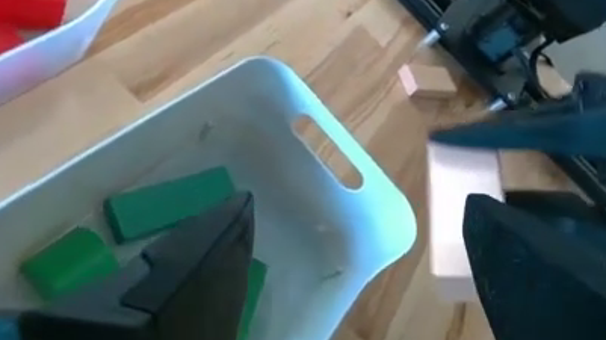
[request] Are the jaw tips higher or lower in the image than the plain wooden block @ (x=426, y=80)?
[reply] lower
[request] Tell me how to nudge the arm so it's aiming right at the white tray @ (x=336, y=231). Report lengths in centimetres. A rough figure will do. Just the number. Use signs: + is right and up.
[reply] 0, -12
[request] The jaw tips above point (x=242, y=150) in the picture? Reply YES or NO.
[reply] NO
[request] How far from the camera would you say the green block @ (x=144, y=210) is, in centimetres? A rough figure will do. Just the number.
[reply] 27
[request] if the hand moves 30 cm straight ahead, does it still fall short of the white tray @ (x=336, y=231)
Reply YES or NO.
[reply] NO
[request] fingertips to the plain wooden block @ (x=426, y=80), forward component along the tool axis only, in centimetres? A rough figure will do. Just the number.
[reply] 38
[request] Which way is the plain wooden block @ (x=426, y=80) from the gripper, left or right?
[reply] right
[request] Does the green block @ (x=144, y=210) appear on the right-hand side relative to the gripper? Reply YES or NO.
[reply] NO
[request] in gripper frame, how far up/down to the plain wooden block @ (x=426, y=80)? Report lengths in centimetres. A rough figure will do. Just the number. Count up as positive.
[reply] -6
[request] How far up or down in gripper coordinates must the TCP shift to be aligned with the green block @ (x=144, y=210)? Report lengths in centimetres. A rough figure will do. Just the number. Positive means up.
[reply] -8
